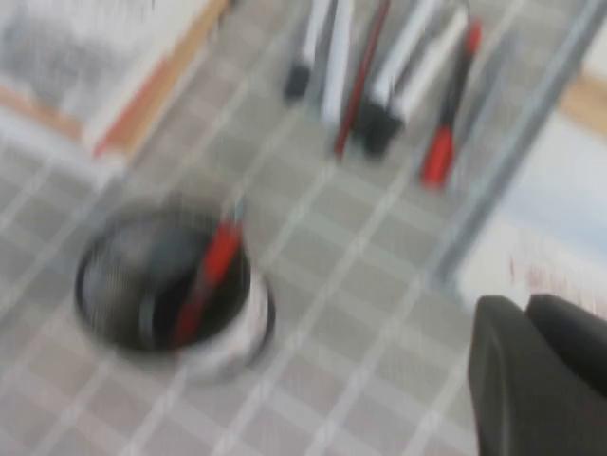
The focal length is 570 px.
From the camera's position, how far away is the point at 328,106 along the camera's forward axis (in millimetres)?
427

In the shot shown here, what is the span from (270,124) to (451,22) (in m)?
0.153

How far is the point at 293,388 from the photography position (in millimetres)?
358

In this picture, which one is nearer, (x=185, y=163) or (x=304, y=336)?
(x=304, y=336)

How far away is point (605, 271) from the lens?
34.1cm

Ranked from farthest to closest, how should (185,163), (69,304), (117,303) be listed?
(185,163)
(69,304)
(117,303)

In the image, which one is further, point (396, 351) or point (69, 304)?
point (69, 304)

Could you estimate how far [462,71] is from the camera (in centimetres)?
41.7

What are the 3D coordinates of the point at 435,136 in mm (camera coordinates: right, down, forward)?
(97, -69, 401)

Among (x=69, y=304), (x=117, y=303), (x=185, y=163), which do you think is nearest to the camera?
(x=117, y=303)

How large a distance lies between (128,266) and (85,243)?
0.339ft

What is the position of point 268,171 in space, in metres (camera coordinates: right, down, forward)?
(-0.020, -0.046, 0.415)

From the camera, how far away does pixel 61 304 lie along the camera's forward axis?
0.399 m

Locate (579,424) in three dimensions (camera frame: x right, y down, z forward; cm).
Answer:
(3.4, 2.2, 6.8)

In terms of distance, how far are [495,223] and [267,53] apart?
221mm

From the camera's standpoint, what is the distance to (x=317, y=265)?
384mm

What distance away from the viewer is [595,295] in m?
0.337

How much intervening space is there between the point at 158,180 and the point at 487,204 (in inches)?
9.20

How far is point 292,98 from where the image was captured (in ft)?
1.420

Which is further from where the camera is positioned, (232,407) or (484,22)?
(484,22)

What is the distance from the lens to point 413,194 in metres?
0.394

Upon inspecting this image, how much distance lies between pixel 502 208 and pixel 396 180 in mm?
73

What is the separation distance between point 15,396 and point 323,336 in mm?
207
